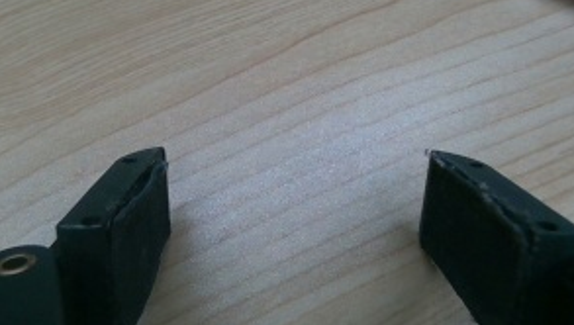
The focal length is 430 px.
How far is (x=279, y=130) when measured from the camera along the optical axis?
0.400 ft

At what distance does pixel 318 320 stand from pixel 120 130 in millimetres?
74

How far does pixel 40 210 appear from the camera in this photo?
10.5 cm

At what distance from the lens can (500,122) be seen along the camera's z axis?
0.13 metres

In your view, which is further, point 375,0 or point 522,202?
point 375,0

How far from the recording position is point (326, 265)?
0.10 metres

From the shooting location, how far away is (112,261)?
63 mm

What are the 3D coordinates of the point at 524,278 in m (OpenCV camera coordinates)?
(0.035, 0.018, 0.067)

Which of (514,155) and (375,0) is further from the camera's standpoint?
(375,0)

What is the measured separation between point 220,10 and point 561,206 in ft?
0.39

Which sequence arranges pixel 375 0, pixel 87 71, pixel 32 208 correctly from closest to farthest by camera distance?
pixel 32 208, pixel 87 71, pixel 375 0

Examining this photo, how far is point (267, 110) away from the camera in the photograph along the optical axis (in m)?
0.12

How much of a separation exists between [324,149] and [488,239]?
0.05 metres

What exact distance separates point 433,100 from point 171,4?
0.09m

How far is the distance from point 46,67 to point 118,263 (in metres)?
0.09

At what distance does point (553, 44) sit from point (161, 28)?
5.10 inches

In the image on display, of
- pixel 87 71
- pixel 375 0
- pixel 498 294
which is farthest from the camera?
pixel 375 0

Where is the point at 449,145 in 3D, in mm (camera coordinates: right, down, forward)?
(45, -5, 123)

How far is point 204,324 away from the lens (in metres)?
0.10

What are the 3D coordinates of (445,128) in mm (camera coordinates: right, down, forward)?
(45, -10, 126)

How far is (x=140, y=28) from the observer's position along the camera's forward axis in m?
0.14

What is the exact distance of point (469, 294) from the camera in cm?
7.9

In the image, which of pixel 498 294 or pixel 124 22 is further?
pixel 124 22
